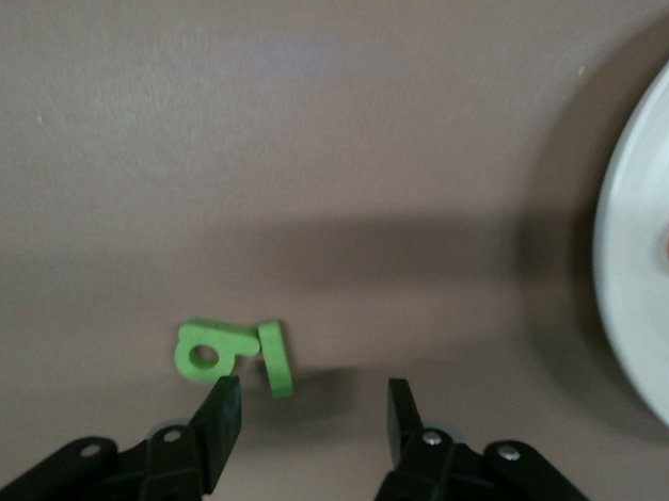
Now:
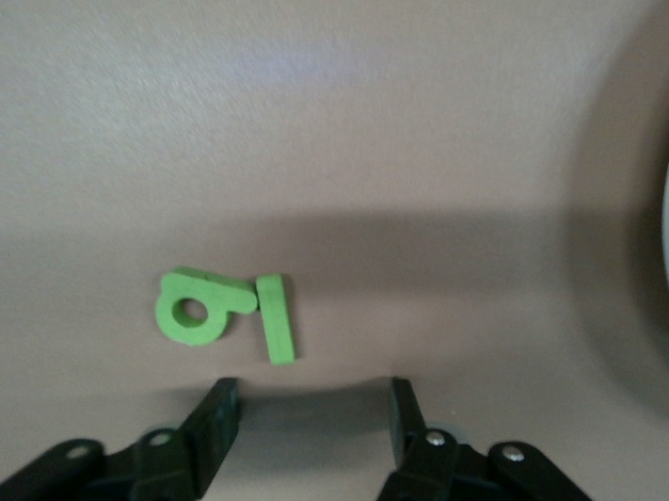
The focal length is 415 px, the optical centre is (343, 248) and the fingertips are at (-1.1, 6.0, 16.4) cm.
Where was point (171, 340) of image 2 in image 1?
[188, 380]
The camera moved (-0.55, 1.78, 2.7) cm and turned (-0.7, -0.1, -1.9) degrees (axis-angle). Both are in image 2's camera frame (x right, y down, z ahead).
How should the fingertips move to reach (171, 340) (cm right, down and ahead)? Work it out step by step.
In image 1: (188, 380)
Lens distortion: small
Without the rotation = (188, 380) rotated by (0.7, 0.1, 1.9) degrees = (185, 369)
Disparity in y = 369 − 340 = 29 px
Pixels from centre = 369 − 248 = 121 px
Depth = (focal length × move down − pixels from centre × move ahead) ÷ disparity = (415 × 1.78 − 121 × 2.7) ÷ 29 = (738.7 − 326.7) ÷ 29 = 412 ÷ 29 = 14.2 cm
Right of the camera = (x − centre x) × depth ÷ focal length = (171 − 343) × 14.2 ÷ 415 = -5.9 cm
Down from the camera = (y − centre y) × depth ÷ focal length = (340 − 248) × 14.2 ÷ 415 = 3.1 cm
From the fingertips = (right, down, depth) − fingertips = (-5.9, 3.1, 14.2) − (-1.1, 6.0, 16.4) = (-4.8, -2.9, -2.2) cm
If I closed now, would that point be between the fingertips? no
